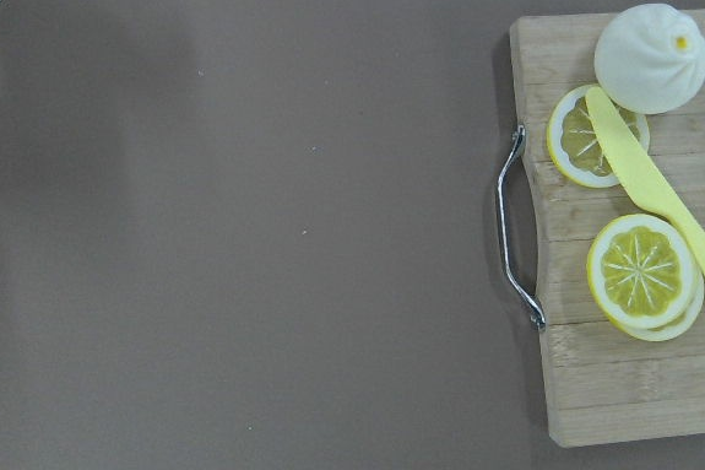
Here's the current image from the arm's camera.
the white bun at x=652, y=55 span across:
5.8 cm
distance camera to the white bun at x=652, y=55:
29.1 cm
